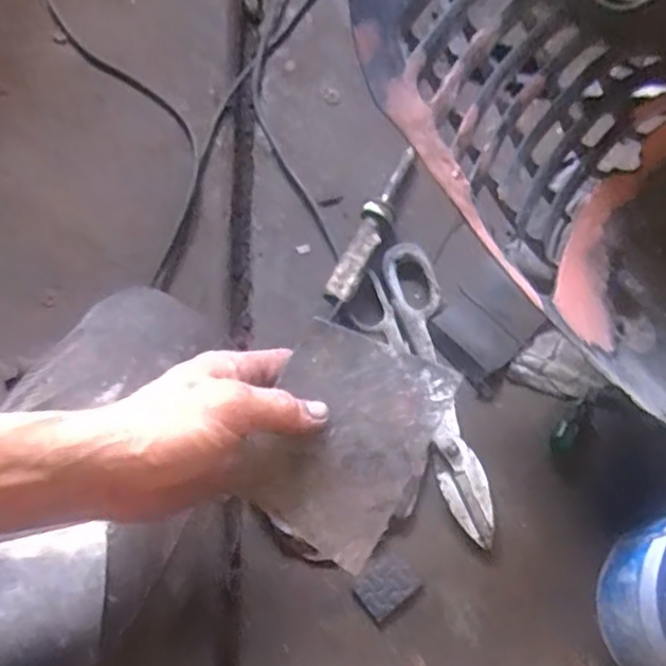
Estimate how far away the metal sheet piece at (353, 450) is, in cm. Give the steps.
Edge pixels: (403, 353), (317, 560)
Physical span across the view ≈ 12.1 cm
Span in pixels = √((403 − 317)² + (560 − 353)²) = 224 px
Focal length ≈ 700 px
Distance = focal length × physical span / span in pixels = 700 × 12.1 / 224 = 37.8 cm
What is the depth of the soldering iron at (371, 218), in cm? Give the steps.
Edge pixels: (411, 146), (335, 307)
Physical span across the view ≈ 17.0 cm
Span in pixels = √((411 − 335)² + (307 − 146)²) = 178 px
Distance = focal length × physical span / span in pixels = 700 × 17.0 / 178 = 66.9 cm
